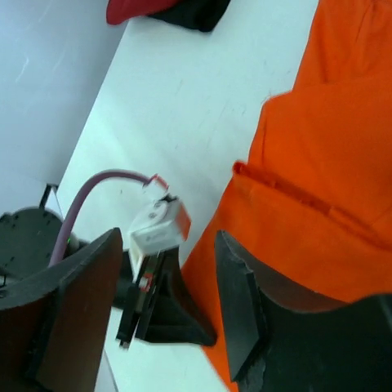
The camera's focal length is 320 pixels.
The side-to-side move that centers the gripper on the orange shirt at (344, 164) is 5.6in to the right.
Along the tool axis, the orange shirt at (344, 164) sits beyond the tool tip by 4.4in.
